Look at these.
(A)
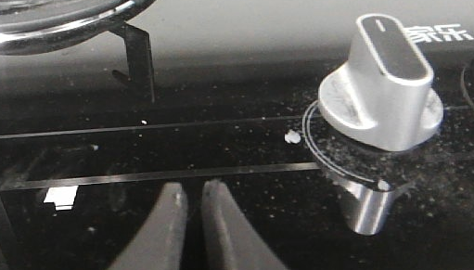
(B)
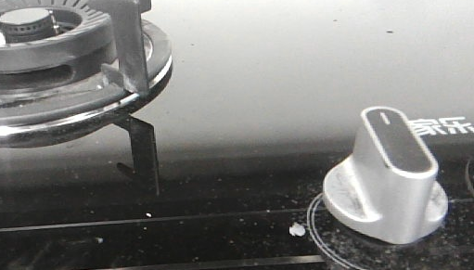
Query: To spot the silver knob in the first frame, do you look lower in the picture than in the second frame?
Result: no
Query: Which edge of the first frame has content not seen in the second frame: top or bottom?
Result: bottom
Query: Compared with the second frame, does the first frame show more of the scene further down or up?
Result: down
